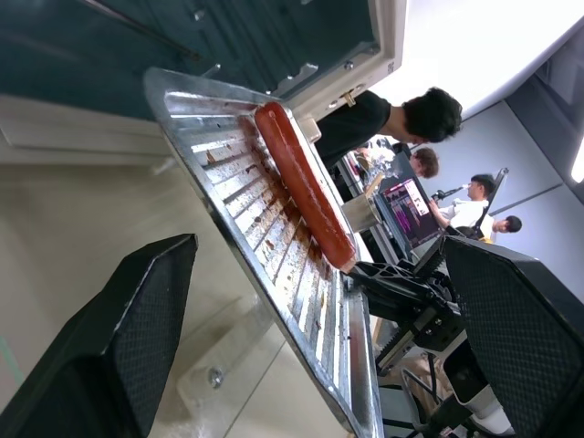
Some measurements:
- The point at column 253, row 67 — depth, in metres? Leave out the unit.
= 0.359
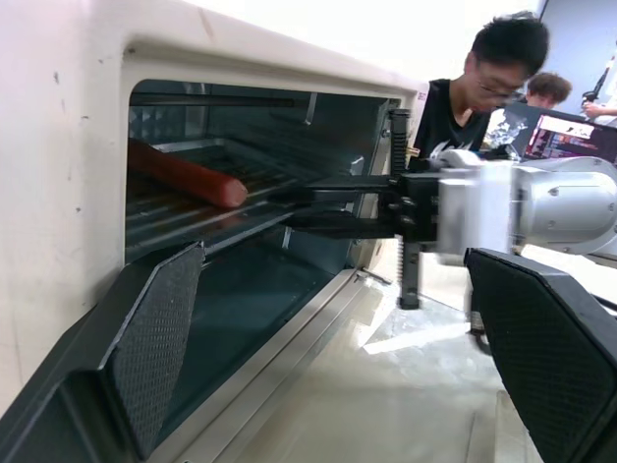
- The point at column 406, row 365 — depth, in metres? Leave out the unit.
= 0.283
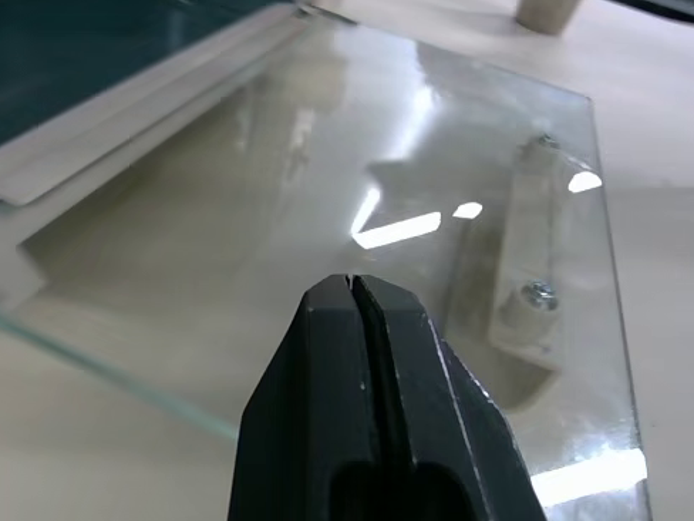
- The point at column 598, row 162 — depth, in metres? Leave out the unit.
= 0.317
